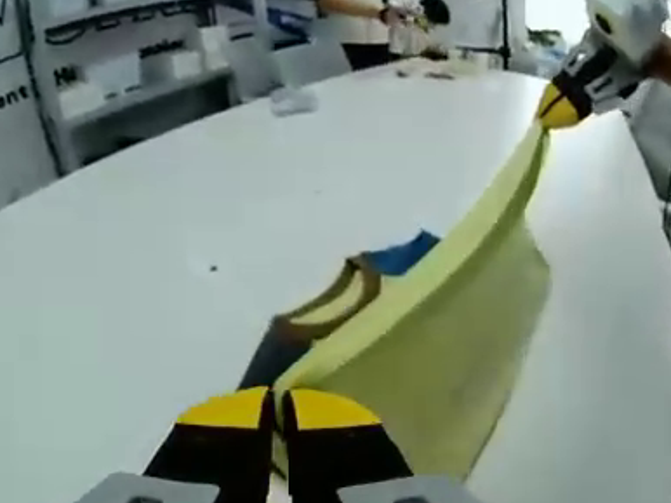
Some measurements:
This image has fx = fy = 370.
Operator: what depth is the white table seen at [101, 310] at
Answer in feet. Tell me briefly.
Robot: The camera sees the white table seen at [101, 310] at a depth of 1.2 feet.
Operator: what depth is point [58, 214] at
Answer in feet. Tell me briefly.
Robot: The camera sees point [58, 214] at a depth of 1.8 feet.
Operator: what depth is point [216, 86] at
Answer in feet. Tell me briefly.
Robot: The camera sees point [216, 86] at a depth of 8.7 feet.
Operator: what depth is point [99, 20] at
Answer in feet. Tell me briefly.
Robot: The camera sees point [99, 20] at a depth of 5.7 feet.
